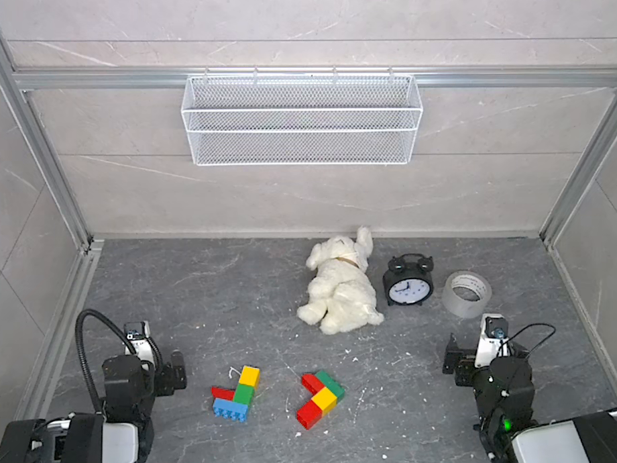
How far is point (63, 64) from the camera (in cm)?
92.8
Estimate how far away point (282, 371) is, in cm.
99.1
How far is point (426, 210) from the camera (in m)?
1.211
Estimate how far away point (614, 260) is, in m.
1.057
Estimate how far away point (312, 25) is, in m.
0.876
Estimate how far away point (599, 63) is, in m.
0.931
